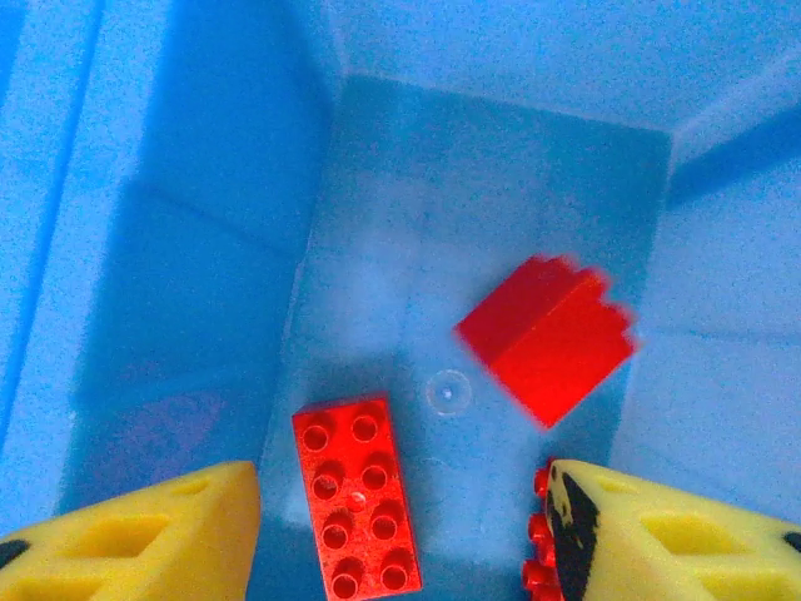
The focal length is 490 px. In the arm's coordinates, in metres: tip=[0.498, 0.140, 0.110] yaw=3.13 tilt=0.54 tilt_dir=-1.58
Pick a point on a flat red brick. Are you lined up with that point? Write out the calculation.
Flat red brick: pixel (357, 500)
Where the gripper would land: (402, 417)
Error right in the image ≈ -0.015 m
Error up in the image ≈ -0.023 m
Image right, in the arm's axes = (cos(yaw), sin(yaw)) = (cos(3.13), sin(3.13)) = (-1.000, 0.012)
Image up, in the arm's axes = (-sin(yaw), cos(yaw)) = (-0.012, -1.000)
Move = error right × image right + error up × image up = -0.015 × (-1.000, 0.012) + (-0.023) × (-0.012, -1.000) = (0.015, 0.023) m
Goal = tip + move = (0.498, 0.140) + (0.015, 0.023) = (0.513, 0.163) m
Length of the move = √(0.015² + 0.023²) = 0.027 m
Lined up (within 0.02 m)? 0.027 ≥ 0.02, so no
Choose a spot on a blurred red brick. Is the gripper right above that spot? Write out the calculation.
Blurred red brick: pixel (547, 337)
Where the gripper would land: (402, 417)
Error right in the image ≈ 0.039 m
Error up in the image ≈ 0.028 m
Image right, in the arm's axes = (cos(yaw), sin(yaw)) = (cos(3.13), sin(3.13)) = (-1.000, 0.012)
Image up, in the arm's axes = (-sin(yaw), cos(yaw)) = (-0.012, -1.000)
Move = error right × image right + error up × image up = 0.039 × (-1.000, 0.012) + 0.028 × (-0.012, -1.000) = (-0.039, -0.028) m
Goal = tip + move = (0.498, 0.140) + (-0.039, -0.028) = (0.459, 0.112) m
Length of the move = √((-0.039)² + (-0.028)²) = 0.048 m
Lined up (within 0.02 m)? 0.048 ≥ 0.02, so no
